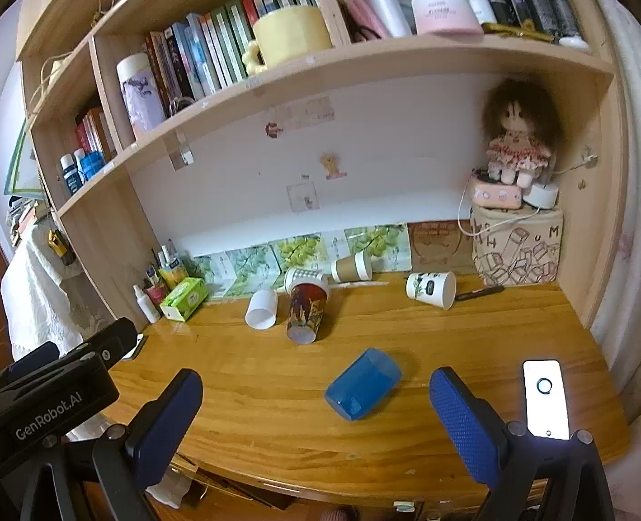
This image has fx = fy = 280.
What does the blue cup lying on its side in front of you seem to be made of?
Translucent plastic

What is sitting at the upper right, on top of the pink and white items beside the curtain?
A doll with dark brown hair

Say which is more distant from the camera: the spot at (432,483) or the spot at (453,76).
It would be the spot at (453,76).

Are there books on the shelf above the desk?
Yes, there is a row of books on the upper shelf.

